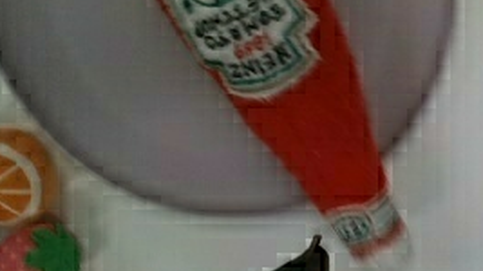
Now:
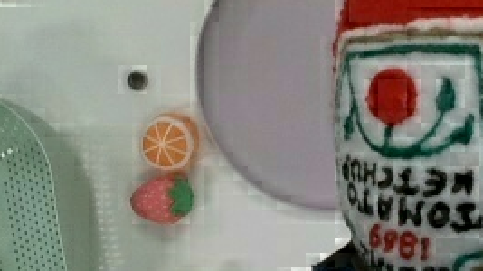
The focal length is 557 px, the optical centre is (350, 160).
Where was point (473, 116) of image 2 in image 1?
moved
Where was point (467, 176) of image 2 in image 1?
moved
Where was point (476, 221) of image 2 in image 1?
moved
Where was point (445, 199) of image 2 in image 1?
moved
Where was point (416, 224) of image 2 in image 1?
moved
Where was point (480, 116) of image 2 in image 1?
moved
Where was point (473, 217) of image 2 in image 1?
moved
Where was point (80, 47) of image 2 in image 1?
out of view
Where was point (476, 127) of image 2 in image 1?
moved
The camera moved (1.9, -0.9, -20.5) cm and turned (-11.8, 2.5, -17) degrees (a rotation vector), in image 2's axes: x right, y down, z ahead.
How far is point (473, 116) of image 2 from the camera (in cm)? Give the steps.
Match in image 1: it moved, so can't triangulate
Depth ≈ 11.9 cm
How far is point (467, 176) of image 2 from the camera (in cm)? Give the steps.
Match in image 1: it moved, so can't triangulate
Depth ≈ 12.2 cm
